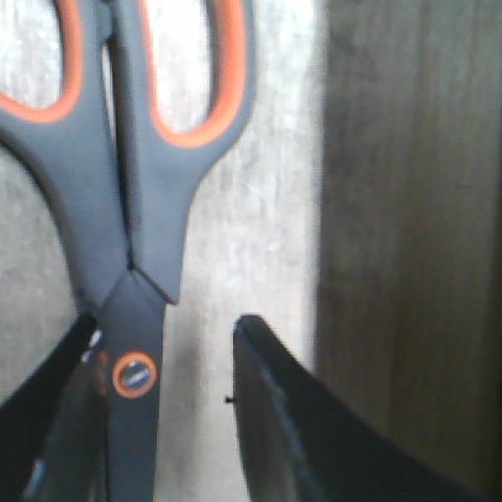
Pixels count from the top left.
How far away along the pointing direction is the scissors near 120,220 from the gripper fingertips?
I'd say 2.6 cm.

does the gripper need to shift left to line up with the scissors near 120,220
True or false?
True

